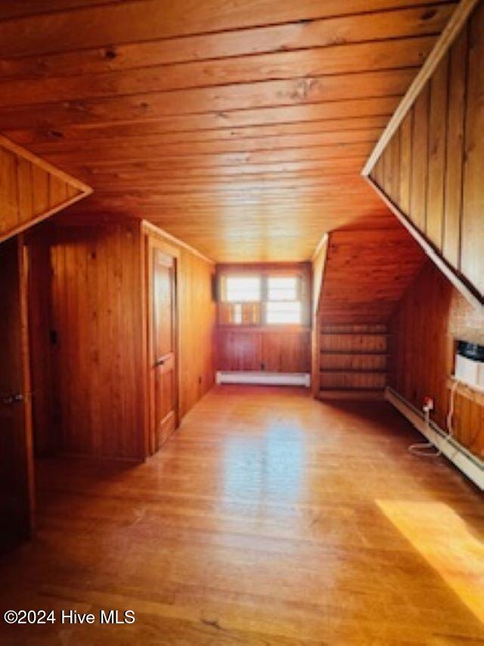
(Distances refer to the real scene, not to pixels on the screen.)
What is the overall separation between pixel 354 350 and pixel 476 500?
9.27ft

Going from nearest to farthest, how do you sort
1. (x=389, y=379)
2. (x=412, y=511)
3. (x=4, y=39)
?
1. (x=4, y=39)
2. (x=412, y=511)
3. (x=389, y=379)

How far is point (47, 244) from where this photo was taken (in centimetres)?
311

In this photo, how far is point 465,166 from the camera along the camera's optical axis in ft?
3.44

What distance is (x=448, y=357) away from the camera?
325 cm

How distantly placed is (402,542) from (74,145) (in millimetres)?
2736

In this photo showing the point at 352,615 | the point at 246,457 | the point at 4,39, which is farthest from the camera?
the point at 246,457

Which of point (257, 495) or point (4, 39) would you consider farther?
point (257, 495)

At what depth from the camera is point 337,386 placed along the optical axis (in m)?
5.18

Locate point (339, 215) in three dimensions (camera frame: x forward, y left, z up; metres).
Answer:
(2.79, -0.78, 0.86)

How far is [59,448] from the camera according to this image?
321 cm

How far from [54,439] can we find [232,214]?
259cm

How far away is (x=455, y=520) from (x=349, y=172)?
88.5 inches

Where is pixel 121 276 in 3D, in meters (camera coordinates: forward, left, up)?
(3.02, 1.05, 0.41)

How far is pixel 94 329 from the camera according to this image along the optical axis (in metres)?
3.09

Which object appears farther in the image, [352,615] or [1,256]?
[1,256]

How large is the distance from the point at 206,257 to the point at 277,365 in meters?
2.20

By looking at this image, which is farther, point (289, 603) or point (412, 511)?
point (412, 511)

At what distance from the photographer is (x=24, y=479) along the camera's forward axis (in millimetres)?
2088

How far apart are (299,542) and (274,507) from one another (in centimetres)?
38

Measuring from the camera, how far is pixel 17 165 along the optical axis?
1.68m

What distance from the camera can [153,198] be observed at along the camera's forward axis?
2.40 m

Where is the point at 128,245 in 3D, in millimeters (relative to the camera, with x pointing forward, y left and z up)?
(2990, 979, 664)
